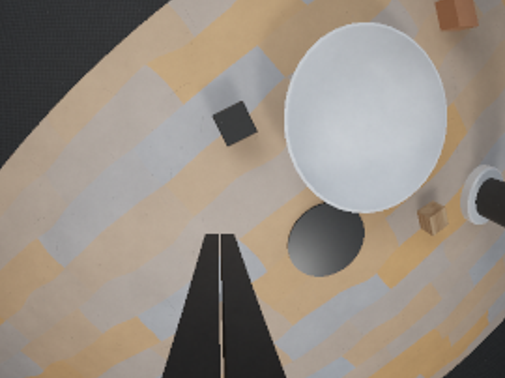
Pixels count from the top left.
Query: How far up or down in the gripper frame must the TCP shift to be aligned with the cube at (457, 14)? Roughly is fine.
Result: 18 cm up.
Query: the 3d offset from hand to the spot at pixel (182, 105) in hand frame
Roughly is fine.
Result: 4 cm left, 6 cm up, 23 cm forward.
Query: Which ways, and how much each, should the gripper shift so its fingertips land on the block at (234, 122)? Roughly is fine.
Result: 2 cm right, 4 cm up, 20 cm forward.
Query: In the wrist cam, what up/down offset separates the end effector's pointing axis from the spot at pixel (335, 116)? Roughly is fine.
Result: 5 cm up.
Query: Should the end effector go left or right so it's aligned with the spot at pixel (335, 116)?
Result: Right.
